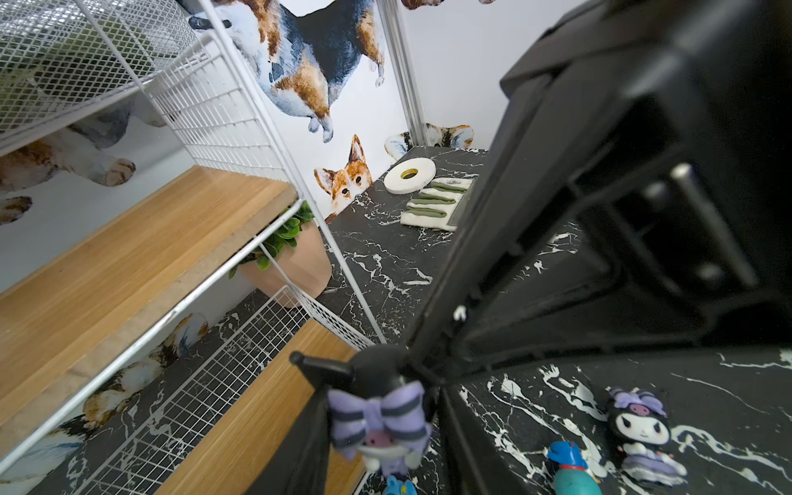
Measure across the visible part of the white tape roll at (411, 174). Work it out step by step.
True span: about 12.0 cm
Opposite edges: (384, 186), (435, 166)
Span in the image = sqrt((435 - 384)^2 + (186 - 166)^2) = 55 px
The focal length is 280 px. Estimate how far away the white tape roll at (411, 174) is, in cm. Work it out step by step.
Depth = focal length * true span / span in the image = 280 * 12.0 / 55 = 61.1 cm
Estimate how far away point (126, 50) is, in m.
0.284
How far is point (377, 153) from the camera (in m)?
0.709
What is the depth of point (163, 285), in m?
0.121
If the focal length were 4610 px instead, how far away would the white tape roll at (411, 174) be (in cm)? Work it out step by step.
Depth = focal length * true span / span in the image = 4610 * 12.0 / 55 = 1005.8 cm
